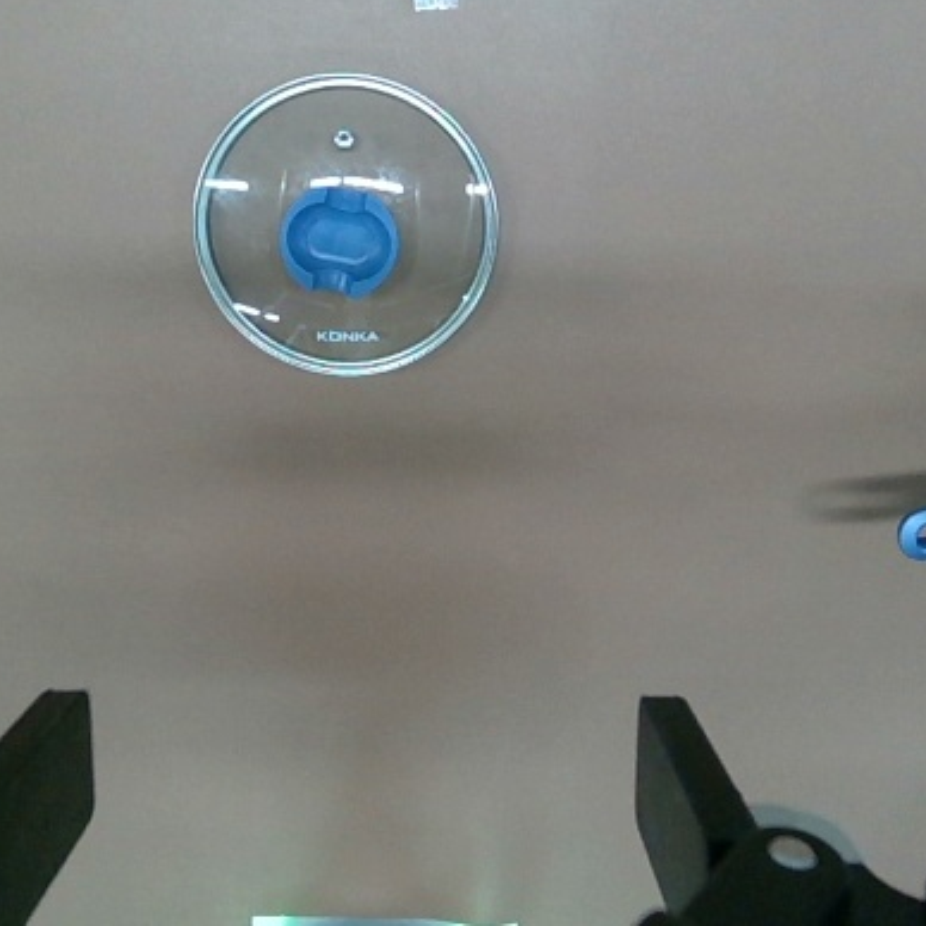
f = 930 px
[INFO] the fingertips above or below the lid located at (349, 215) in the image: below
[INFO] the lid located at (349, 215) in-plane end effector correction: 29 mm to the left, 110 mm up
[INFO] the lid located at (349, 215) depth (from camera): 466 mm
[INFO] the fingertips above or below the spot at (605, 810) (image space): above
